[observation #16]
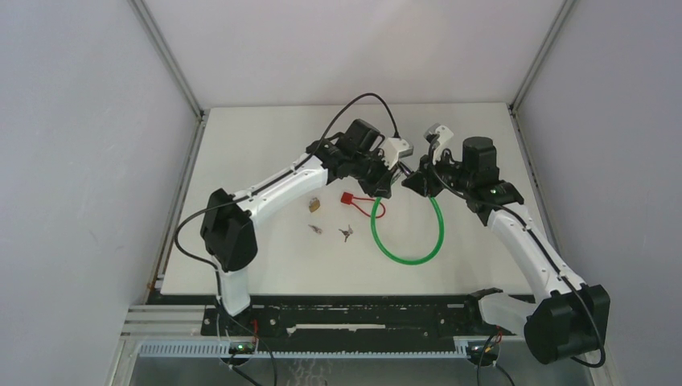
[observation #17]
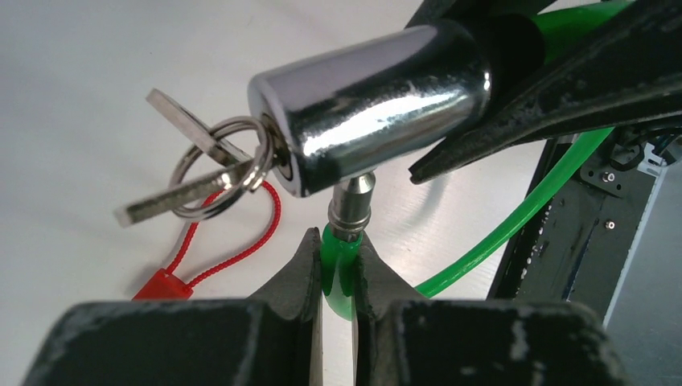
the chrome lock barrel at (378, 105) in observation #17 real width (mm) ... 21
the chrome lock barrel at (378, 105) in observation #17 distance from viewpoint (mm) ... 56
